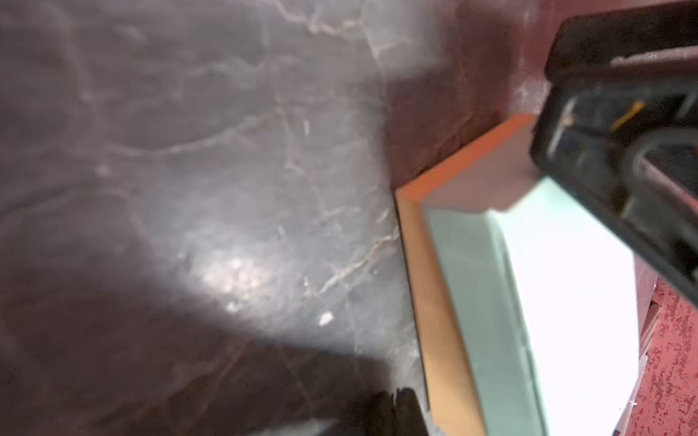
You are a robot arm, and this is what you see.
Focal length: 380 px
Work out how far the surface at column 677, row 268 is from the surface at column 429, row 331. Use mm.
Approximately 54 mm

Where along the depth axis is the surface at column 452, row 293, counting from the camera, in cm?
Approximately 7.6 cm

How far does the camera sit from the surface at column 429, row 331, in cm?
Approximately 9.3 cm

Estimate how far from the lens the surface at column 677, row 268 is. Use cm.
Approximately 5.2 cm

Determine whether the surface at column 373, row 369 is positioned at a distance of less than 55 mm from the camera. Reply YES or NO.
NO

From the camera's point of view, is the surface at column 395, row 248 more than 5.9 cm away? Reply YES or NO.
YES

